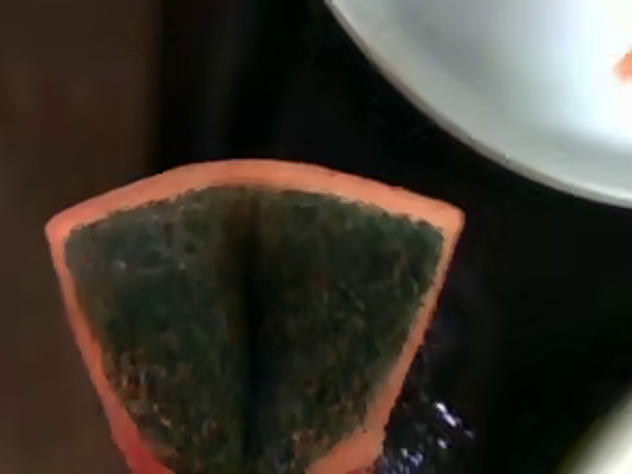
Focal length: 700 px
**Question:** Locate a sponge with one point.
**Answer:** column 253, row 329

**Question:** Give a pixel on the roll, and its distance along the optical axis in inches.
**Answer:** No roll in view, so I can't say.

